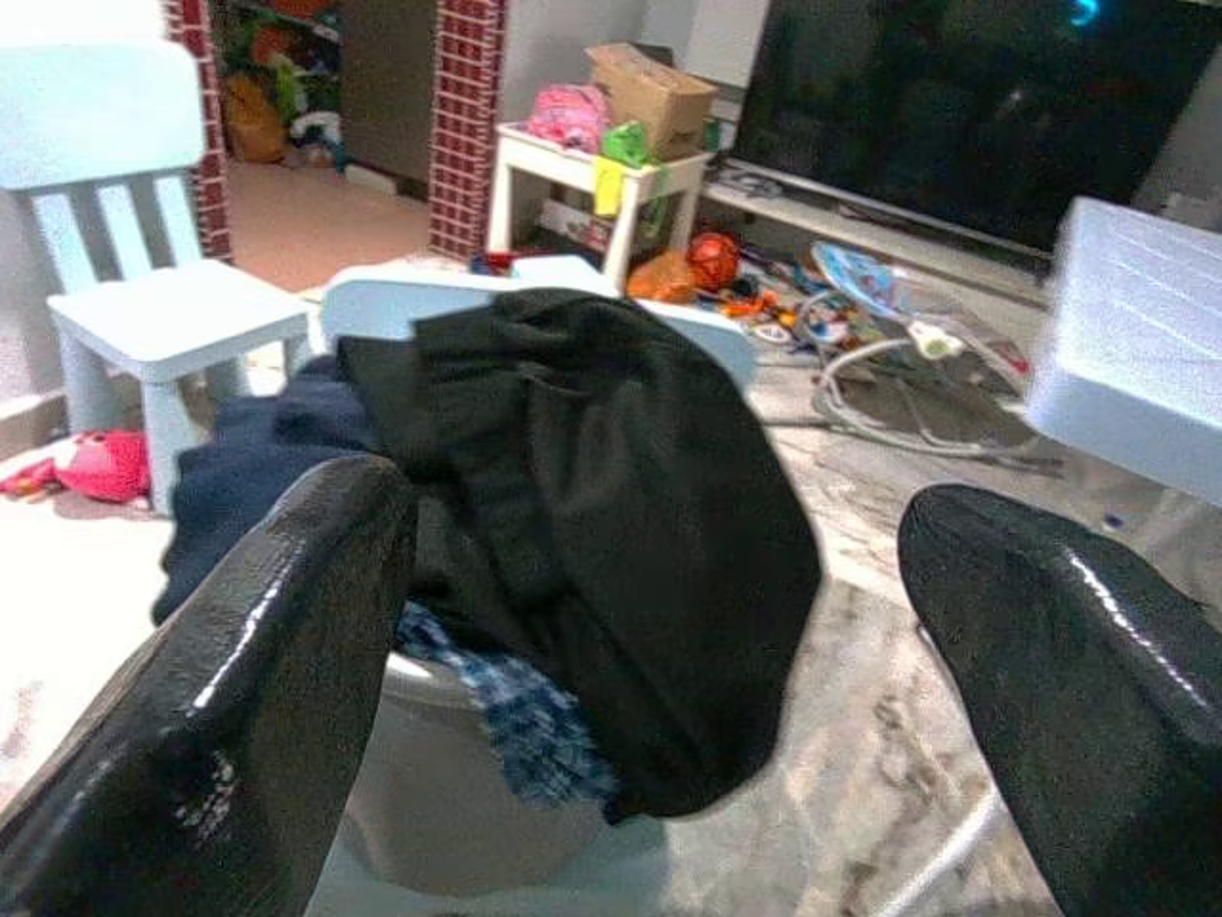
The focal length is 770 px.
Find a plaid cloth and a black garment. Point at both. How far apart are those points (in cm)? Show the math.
Plaid cloth: pixel (554, 765), depth ≈ 39.1 cm
Black garment: pixel (617, 535), depth ≈ 38.4 cm
Gap in the image plane ≈ 12.2 cm
Depth gap = 39.1 - 38.4 = 0.7 cm
Straight-line distance = √(gap in the image plane² + depth gap²) = √(12.2² + 0.7²) = 12.2 cm
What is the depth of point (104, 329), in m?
1.157
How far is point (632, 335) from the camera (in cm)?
43.8
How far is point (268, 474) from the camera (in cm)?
44.7
